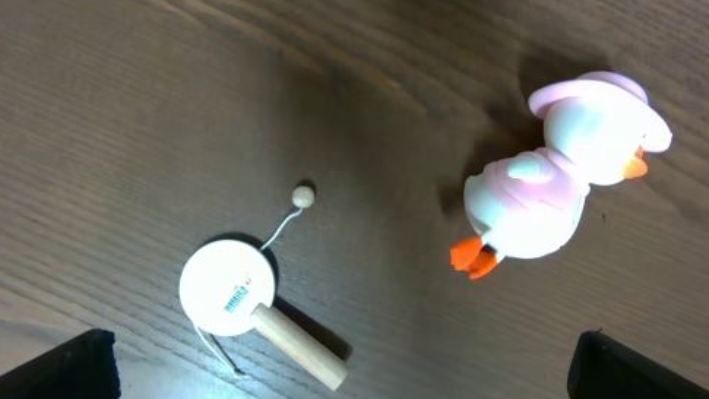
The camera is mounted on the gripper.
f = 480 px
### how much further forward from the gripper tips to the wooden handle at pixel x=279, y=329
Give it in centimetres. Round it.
12 cm

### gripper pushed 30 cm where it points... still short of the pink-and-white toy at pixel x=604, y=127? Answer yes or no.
no

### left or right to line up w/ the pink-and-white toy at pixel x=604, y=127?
right

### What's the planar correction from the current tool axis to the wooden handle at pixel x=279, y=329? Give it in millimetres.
29 mm left; 103 mm down

